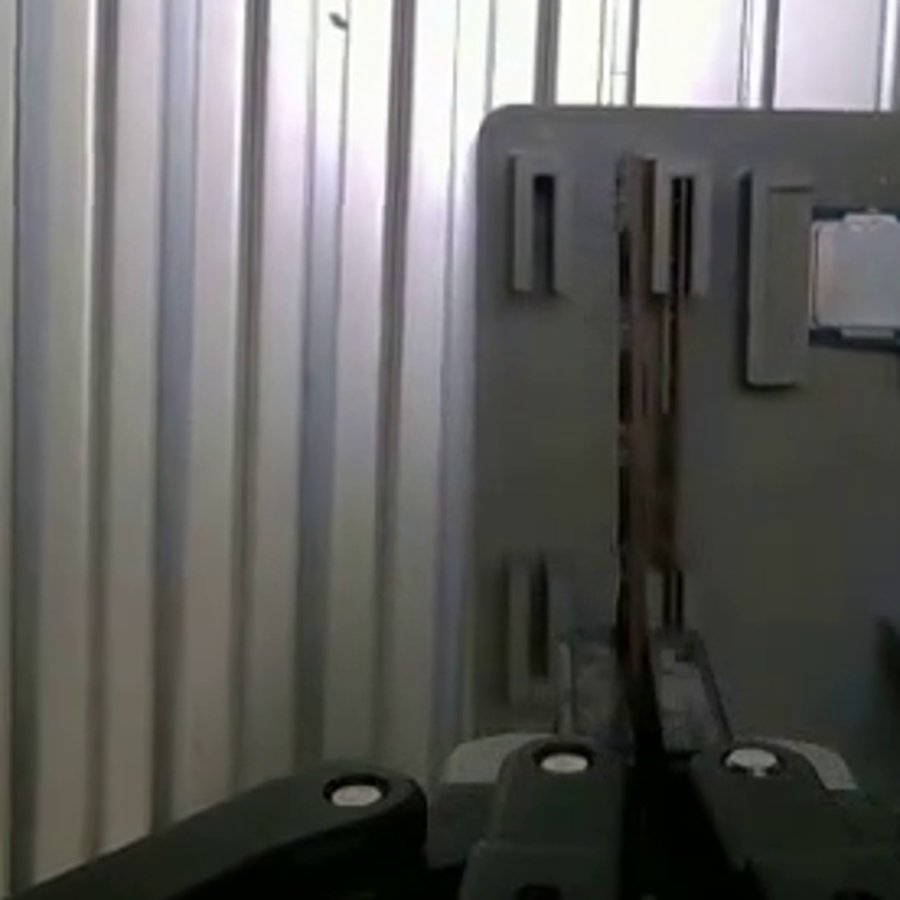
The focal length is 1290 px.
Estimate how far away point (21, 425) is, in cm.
35.2
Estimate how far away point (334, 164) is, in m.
0.35
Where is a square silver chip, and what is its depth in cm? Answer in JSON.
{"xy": [875, 259], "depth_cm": 34.4}
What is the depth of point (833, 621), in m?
0.36
